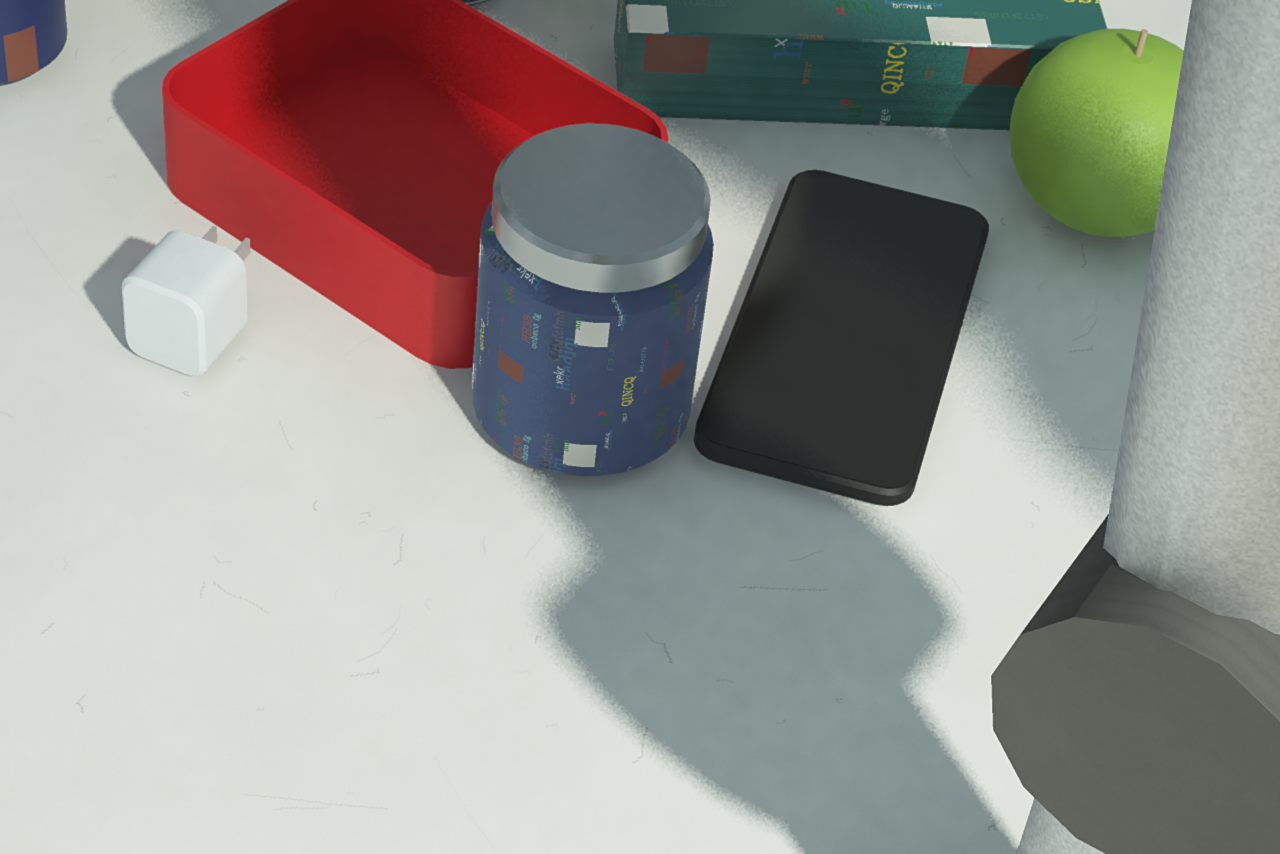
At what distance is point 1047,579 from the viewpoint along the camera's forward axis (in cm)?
81.8

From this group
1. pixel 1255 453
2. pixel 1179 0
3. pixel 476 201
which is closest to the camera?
pixel 1255 453

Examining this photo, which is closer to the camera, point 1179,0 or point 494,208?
point 494,208

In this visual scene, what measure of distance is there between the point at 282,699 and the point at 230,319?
151 mm

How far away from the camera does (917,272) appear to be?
90.6 cm

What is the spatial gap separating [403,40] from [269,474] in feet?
0.731

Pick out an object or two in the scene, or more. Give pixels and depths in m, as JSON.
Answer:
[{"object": "tray", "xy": [373, 148], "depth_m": 0.936}, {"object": "phone", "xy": [845, 338], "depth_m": 0.878}]

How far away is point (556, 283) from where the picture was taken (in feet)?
2.535

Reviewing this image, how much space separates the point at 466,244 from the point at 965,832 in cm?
28.8

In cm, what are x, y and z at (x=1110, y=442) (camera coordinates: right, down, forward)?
(15.9, 0.5, 86.5)

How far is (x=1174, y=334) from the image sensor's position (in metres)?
0.493

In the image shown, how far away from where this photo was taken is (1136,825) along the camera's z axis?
556mm

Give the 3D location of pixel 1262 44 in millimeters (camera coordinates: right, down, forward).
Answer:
(107, -66, 440)

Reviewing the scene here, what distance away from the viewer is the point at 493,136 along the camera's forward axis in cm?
94.7

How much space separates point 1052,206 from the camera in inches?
36.20

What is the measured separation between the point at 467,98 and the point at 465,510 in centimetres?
20.9

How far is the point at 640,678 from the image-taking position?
2.540 ft

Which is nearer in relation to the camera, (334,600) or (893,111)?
(334,600)
